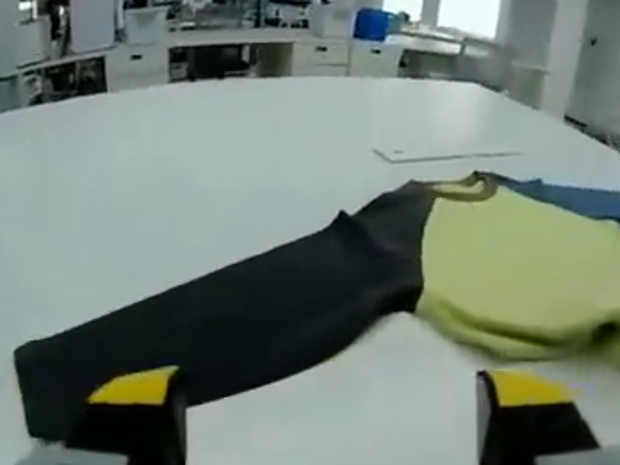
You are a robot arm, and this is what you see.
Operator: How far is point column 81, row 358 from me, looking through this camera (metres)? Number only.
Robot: 0.220
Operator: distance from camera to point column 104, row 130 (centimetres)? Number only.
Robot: 61.5
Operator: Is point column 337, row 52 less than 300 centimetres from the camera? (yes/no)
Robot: Yes.
